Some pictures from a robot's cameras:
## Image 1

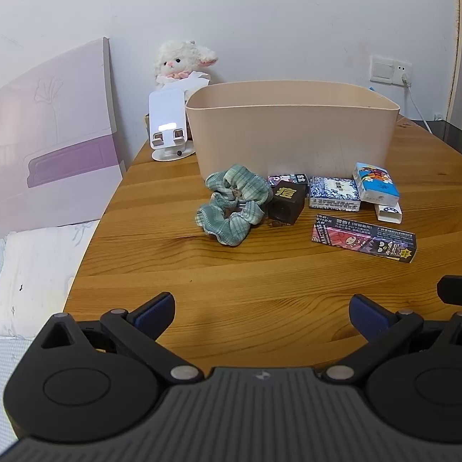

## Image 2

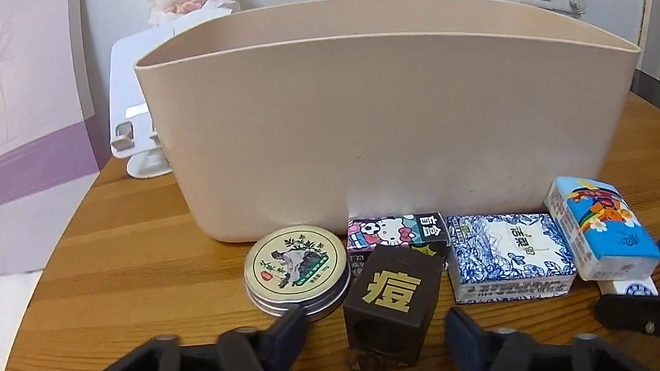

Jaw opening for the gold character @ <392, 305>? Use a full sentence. The estimated width of the gold character @ <392, 305> is 1.8 centimetres.
